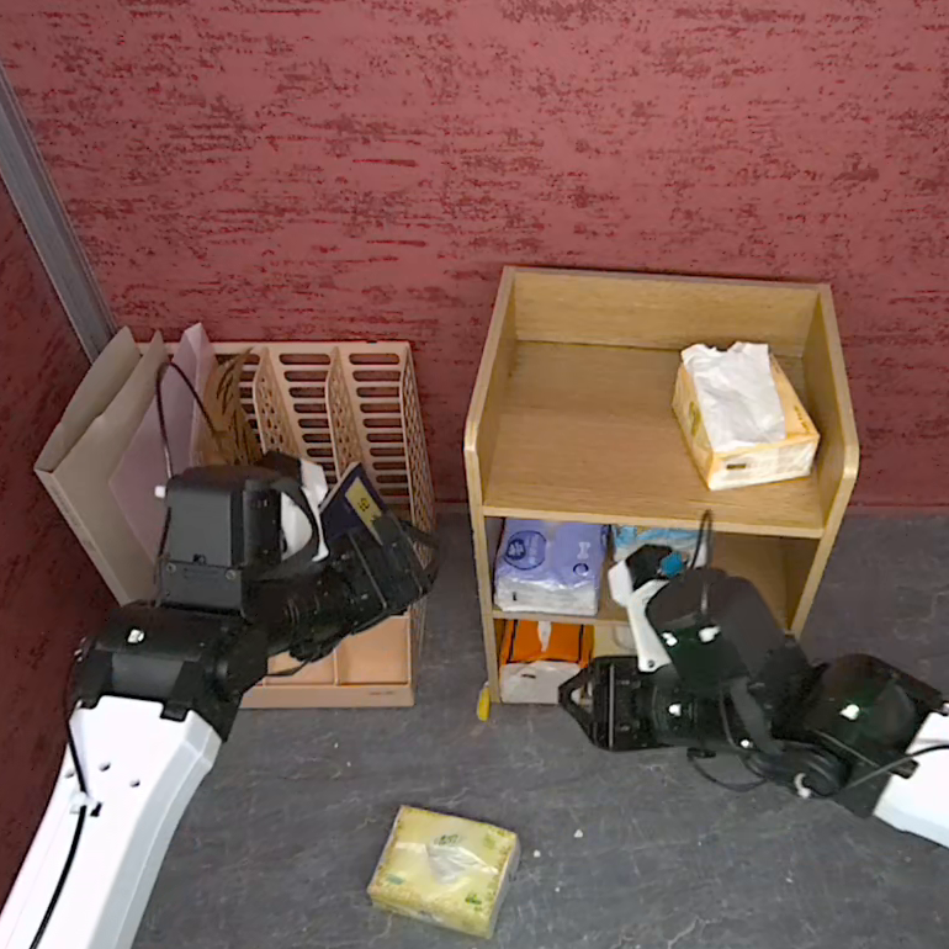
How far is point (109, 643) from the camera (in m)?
0.484
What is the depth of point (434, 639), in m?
1.099
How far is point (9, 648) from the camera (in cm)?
89.9
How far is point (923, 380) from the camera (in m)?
1.096
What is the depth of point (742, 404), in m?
0.792
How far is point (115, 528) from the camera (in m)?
0.881
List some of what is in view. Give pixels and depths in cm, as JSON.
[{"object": "purple tissue pack", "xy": [541, 566], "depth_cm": 86.9}, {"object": "beige paper folder", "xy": [115, 408], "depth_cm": 89.9}]
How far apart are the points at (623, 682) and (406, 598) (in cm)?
16.6
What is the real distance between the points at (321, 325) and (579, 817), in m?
0.639
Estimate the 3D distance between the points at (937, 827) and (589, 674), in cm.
26.3
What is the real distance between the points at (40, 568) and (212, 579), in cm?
54.4
